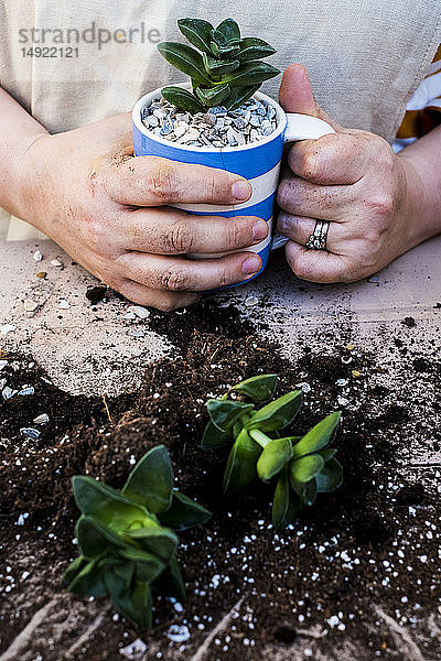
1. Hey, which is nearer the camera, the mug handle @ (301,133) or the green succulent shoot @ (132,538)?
The green succulent shoot, by the look of it.
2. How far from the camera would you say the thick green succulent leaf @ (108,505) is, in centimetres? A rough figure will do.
Its depth is about 48 centimetres.
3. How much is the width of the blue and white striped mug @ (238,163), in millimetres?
It's about 85 millimetres across.
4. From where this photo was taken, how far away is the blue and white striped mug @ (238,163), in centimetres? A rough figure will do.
The depth is 60 centimetres.
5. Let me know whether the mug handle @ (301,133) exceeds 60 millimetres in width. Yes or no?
No
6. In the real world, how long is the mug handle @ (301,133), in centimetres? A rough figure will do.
Estimated 8 centimetres.
